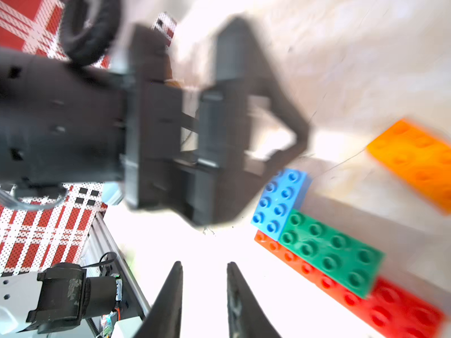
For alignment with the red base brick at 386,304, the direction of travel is right.
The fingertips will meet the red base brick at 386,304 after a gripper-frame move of 12.9 cm right, 5.3 cm down and 1.7 cm forward.
